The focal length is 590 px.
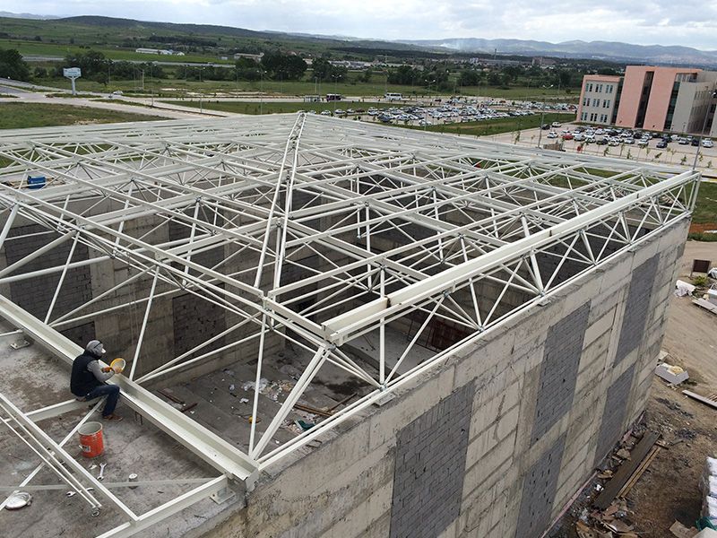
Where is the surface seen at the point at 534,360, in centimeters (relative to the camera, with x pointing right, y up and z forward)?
(371, -193, 1233)

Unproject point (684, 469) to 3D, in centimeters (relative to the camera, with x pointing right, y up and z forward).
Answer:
(1010, -621, 1816)

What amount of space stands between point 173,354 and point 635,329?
14538mm

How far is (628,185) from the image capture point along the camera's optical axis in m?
20.0

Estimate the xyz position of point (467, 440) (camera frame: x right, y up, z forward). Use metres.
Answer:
(2.03, -3.21, 10.95)

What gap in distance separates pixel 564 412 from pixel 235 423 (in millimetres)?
9248

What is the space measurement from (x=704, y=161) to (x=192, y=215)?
205 feet

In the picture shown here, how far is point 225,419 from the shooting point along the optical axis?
17.5m

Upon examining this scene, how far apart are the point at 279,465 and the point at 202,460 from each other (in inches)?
45.1

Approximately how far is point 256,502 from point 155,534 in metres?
1.22

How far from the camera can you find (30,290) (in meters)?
16.6

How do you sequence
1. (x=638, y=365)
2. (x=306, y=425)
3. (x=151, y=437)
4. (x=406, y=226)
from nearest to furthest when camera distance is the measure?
(x=151, y=437)
(x=306, y=425)
(x=638, y=365)
(x=406, y=226)

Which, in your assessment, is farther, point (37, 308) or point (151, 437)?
point (37, 308)

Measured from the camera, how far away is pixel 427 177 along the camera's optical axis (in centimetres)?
2353

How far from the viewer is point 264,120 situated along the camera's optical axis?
25828 mm

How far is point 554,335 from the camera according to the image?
12.8 metres

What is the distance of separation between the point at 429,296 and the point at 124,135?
1601 centimetres

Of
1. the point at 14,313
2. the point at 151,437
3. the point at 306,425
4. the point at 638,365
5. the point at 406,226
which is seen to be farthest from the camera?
the point at 406,226

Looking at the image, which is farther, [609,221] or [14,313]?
[609,221]

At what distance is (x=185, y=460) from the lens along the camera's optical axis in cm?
789

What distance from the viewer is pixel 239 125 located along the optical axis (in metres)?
25.0

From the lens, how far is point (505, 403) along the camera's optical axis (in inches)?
466

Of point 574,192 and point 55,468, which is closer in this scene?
point 55,468
